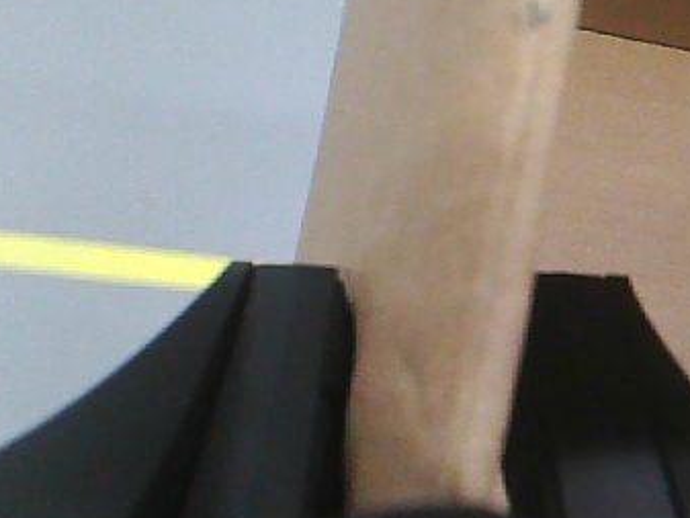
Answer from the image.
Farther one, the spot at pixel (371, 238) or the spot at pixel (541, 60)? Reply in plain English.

Given the spot at pixel (371, 238) and the spot at pixel (541, 60), the farther one from the lens is the spot at pixel (371, 238).

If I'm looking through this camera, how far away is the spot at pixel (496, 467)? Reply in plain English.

In camera coordinates, the spot at pixel (496, 467) has a depth of 0.078 meters.

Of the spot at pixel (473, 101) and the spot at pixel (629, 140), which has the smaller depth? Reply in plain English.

Comparing the spot at pixel (473, 101) and the spot at pixel (629, 140), the smaller distance from the camera belongs to the spot at pixel (473, 101).

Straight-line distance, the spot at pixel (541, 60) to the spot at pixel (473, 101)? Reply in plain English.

Measured point to point, the spot at pixel (541, 60) and the spot at pixel (473, 101) are 0.007 meters apart.

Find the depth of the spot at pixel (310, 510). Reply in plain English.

The photo places the spot at pixel (310, 510) at a depth of 0.080 meters.

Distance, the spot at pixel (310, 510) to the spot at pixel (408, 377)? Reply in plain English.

The real-world distance between the spot at pixel (310, 510) and the spot at pixel (408, 377) is approximately 0.013 meters.

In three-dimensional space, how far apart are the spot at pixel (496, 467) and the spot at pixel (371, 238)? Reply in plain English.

The spot at pixel (496, 467) and the spot at pixel (371, 238) sit about 0.033 meters from each other.

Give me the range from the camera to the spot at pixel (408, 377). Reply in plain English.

The photo places the spot at pixel (408, 377) at a depth of 0.084 meters.

